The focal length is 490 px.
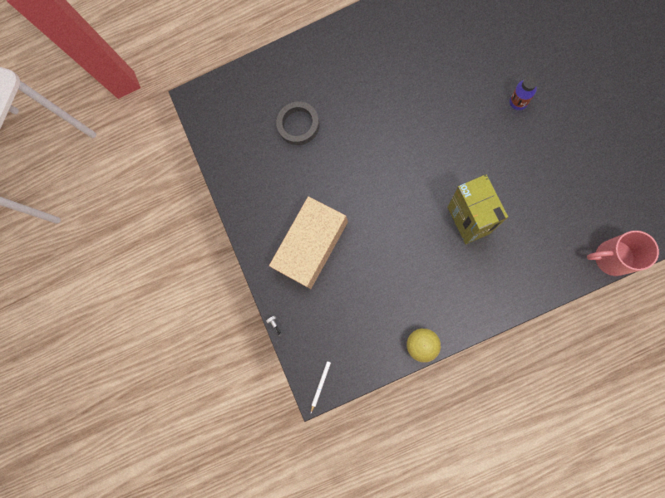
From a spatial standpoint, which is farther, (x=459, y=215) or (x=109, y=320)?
(x=109, y=320)

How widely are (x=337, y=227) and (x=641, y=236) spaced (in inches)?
25.21

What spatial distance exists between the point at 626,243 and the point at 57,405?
76.81 inches

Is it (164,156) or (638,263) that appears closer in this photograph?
(638,263)

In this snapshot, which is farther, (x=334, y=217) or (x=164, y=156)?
(x=164, y=156)

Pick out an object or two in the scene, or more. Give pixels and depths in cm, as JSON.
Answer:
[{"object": "bottle", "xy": [524, 93], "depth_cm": 111.0}, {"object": "mug", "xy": [629, 251], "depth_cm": 109.4}, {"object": "box", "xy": [309, 242], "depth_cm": 111.2}]

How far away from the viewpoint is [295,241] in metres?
1.11

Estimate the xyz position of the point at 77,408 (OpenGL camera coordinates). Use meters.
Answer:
(-0.957, -0.601, -1.839)

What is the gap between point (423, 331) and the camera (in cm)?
106.2

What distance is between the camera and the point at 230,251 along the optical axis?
188.0 centimetres

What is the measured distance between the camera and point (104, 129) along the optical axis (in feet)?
6.64

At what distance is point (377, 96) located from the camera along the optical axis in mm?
1223

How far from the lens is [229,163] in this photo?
1234 millimetres

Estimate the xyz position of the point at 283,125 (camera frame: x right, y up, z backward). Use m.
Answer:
(-0.122, 0.311, -1.233)

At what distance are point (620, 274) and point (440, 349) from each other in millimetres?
425

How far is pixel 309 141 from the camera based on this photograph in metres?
1.22

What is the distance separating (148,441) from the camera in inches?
70.54

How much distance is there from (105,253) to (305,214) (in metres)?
1.17
